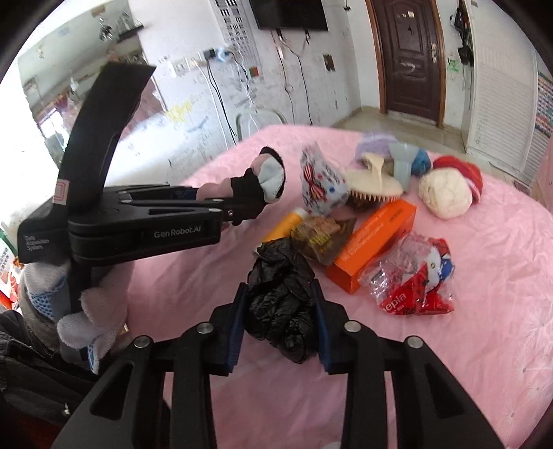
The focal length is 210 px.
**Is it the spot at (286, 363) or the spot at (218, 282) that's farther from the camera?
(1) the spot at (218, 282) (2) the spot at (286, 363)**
(1) the spot at (218, 282)

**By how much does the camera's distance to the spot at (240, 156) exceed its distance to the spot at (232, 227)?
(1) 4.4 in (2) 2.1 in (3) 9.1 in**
(1) 4.4 in

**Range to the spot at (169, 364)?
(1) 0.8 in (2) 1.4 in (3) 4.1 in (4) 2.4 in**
(4) 2.4 in

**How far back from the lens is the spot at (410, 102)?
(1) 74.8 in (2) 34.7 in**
(1) 74.8 in

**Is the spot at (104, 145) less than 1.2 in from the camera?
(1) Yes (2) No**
(2) No

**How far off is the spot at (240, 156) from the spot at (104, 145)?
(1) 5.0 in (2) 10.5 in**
(2) 10.5 in

